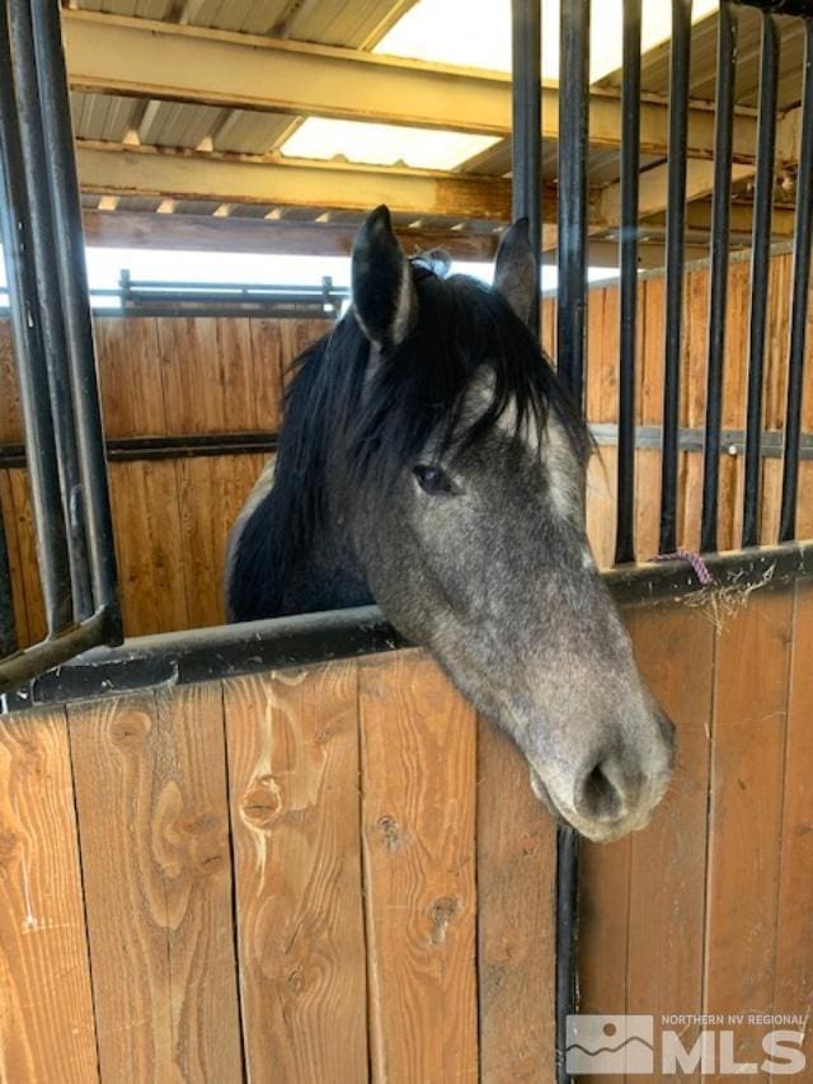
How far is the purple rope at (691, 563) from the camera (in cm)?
111.7
